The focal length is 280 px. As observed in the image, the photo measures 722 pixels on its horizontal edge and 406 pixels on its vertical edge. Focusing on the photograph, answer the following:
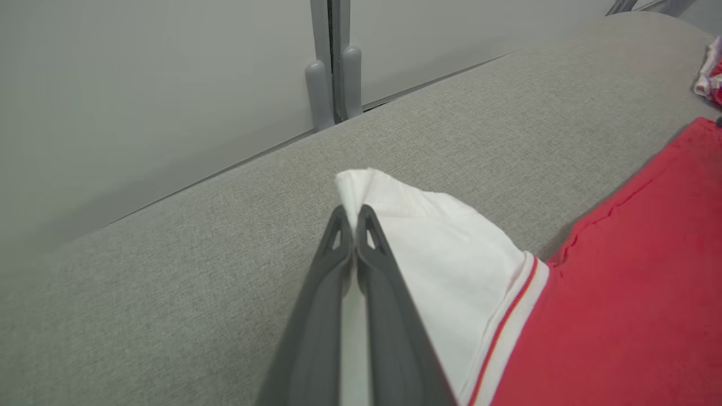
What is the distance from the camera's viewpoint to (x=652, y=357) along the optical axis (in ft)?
0.52

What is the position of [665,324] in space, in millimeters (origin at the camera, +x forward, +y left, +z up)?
(165, -197, -86)

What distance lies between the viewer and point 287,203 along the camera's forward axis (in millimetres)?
225

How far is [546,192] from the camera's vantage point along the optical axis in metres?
0.21

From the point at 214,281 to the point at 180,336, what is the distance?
39 mm

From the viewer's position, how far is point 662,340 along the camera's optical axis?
6.35 inches

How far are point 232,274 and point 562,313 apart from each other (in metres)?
0.22

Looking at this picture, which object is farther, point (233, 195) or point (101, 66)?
point (101, 66)

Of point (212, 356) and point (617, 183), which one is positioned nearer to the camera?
point (212, 356)

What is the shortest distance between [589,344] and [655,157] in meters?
0.18

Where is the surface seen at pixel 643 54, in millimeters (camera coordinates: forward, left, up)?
(298, -323, 155)

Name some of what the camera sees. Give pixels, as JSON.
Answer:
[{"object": "pale grey wall panel", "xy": [141, 84]}]

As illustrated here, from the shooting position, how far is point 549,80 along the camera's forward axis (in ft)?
0.92

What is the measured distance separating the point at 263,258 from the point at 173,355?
8.1 cm

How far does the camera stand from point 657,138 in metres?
0.24

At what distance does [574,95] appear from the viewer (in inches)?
10.49

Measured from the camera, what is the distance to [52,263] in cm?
21.6

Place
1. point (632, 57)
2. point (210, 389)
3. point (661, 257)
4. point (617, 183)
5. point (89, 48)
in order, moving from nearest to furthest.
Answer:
1. point (210, 389)
2. point (661, 257)
3. point (617, 183)
4. point (89, 48)
5. point (632, 57)
